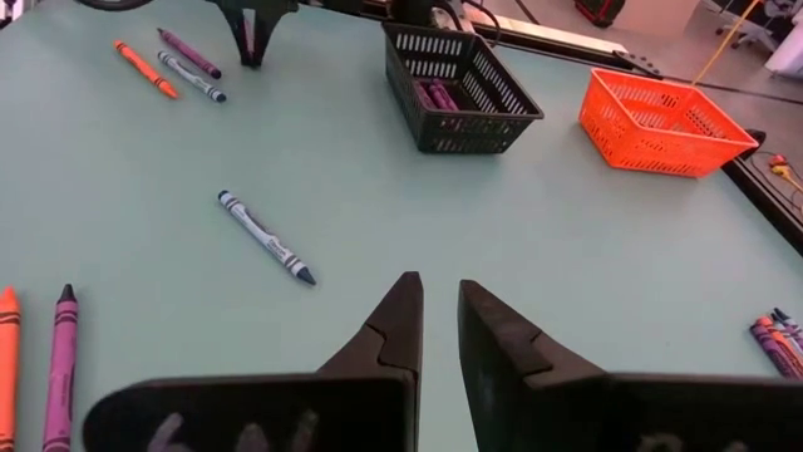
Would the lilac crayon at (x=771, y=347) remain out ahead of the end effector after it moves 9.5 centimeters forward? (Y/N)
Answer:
Y
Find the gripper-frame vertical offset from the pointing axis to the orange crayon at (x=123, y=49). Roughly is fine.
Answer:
up: 8 centimeters
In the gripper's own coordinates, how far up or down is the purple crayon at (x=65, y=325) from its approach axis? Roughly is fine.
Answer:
down: 5 centimeters
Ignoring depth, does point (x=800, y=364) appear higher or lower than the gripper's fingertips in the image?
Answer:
lower
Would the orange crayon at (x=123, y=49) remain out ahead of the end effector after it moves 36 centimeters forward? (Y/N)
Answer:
N
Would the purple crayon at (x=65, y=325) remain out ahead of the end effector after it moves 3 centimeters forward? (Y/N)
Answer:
Y
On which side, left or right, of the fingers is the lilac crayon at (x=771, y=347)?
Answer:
right
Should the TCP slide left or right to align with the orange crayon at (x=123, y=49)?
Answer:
left
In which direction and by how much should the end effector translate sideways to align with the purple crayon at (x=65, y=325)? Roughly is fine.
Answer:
left: 17 centimeters
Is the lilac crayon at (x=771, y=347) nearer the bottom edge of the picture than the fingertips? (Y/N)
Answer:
Y
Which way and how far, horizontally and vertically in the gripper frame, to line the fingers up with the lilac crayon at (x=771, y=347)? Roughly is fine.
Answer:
right: 25 centimeters, then down: 13 centimeters
